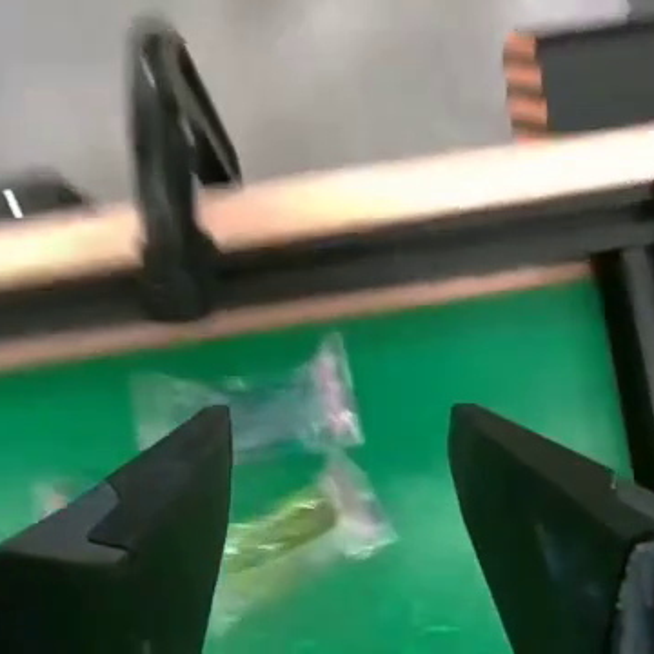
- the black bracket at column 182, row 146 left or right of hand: Left.
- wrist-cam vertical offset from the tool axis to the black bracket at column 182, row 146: Up 4.5 cm.
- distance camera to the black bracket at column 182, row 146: 17.8 cm.
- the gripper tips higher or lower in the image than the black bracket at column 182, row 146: Lower.
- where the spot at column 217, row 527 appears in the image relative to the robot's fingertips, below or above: Below.
